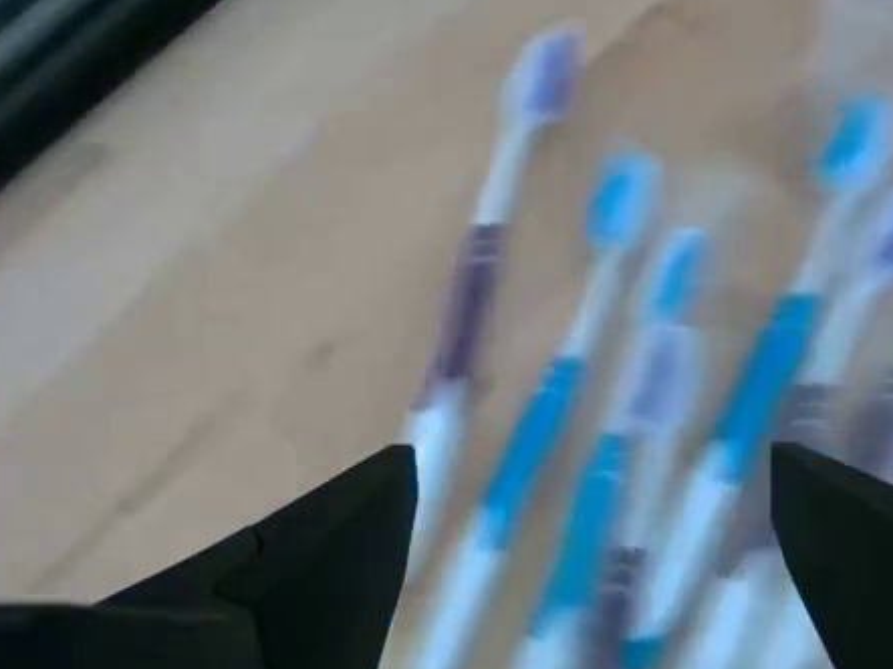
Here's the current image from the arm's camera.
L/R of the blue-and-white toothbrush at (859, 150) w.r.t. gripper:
right
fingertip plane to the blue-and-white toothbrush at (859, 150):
11.1 cm
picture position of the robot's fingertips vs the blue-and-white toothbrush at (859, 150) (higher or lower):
lower
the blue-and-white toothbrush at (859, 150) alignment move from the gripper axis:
right by 9.1 cm, up by 4.5 cm
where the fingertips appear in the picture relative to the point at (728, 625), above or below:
above
